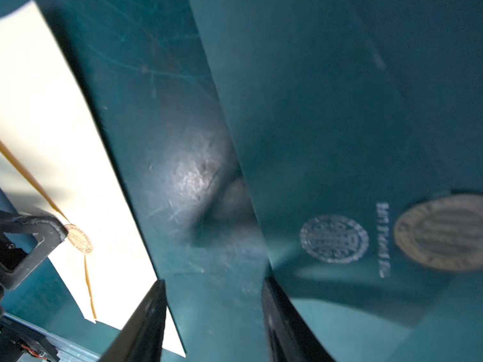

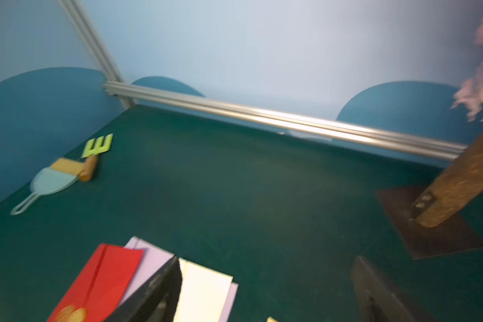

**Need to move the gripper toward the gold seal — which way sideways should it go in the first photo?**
right

